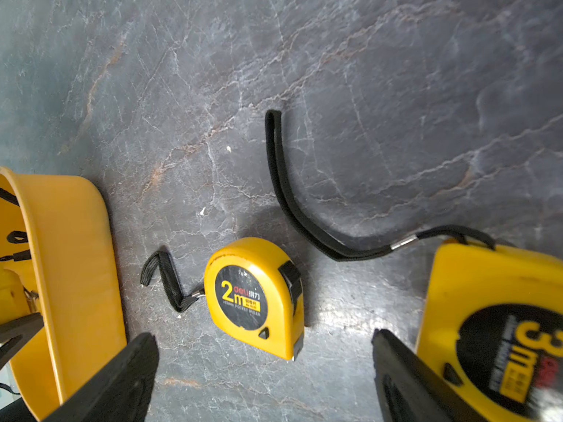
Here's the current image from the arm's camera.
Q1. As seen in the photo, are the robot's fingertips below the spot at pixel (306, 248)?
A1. yes

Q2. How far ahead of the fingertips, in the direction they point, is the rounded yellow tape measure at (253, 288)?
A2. 36 mm

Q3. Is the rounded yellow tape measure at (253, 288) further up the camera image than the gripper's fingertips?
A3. yes

